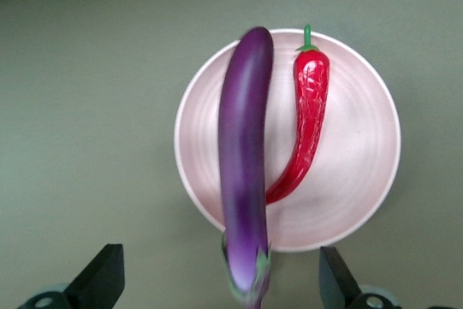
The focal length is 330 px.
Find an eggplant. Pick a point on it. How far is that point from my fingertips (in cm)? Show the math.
Where the fingertips would meet: at (223, 252), depth: about 16.4 cm
Eggplant: at (243, 140), depth: about 25.4 cm
Ahead = object depth - fingertip depth = 25.4 - 16.4 = 9.0 cm
Right of the fingertips: about 1.0 cm
Down from the fingertips: about -5.2 cm
Straight-line distance = sqrt(ahead^2 + right^2 + down^2) = sqrt(9.0^2 + 1.0^2 + (-5.2)^2) = 10.4 cm
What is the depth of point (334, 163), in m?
0.30
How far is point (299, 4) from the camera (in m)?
0.30
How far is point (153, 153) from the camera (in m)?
0.33
